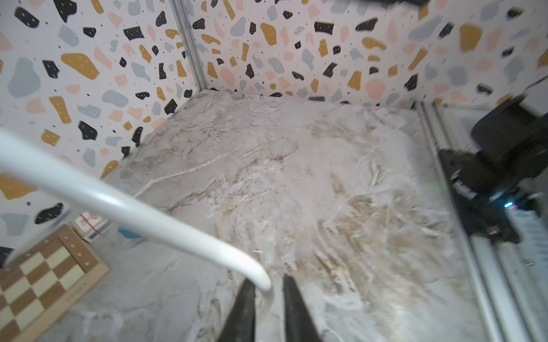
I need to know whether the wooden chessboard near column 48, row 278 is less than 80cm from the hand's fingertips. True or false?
true
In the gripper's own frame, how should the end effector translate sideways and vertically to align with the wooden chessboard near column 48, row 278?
left 32.4cm / down 16.0cm
